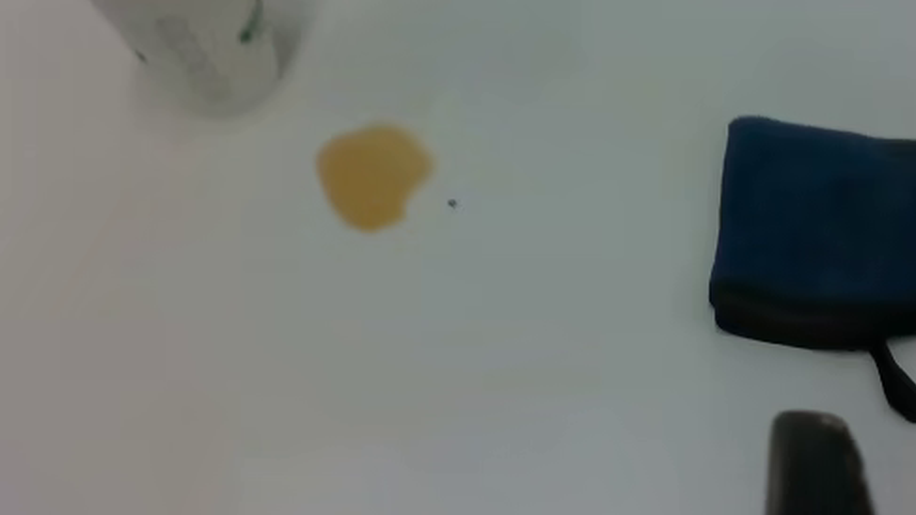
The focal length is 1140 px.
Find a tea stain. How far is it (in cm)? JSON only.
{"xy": [369, 168], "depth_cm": 59.8}
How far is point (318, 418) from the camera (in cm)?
52.1
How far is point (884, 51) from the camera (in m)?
0.623
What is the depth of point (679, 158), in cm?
59.1
